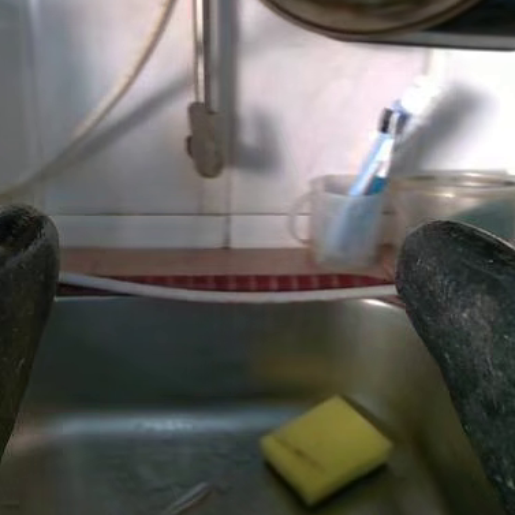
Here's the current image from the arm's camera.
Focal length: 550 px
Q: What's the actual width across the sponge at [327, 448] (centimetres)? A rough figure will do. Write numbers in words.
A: seven centimetres
